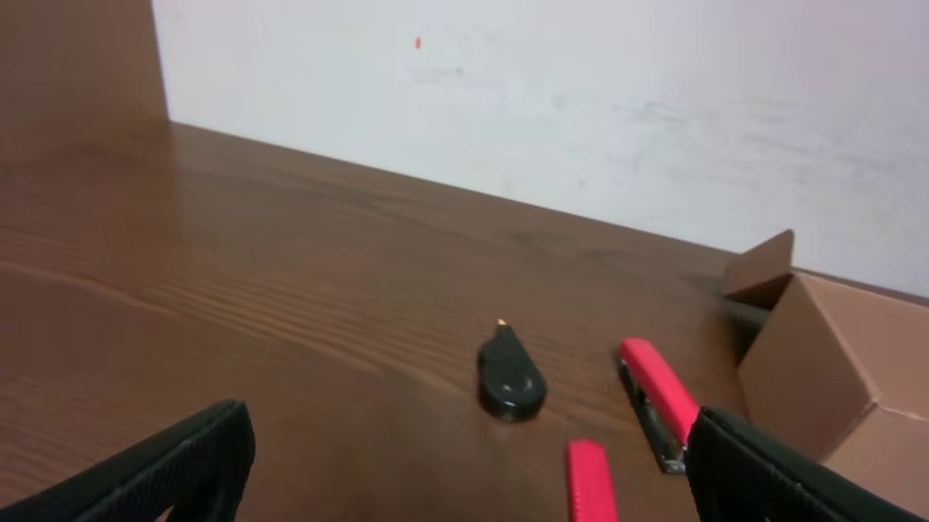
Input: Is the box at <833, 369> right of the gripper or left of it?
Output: Right.
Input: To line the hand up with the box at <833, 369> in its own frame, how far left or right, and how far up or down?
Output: 21.5 cm to the right and 10.5 cm down.
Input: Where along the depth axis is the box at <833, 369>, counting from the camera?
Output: 27.4 cm.
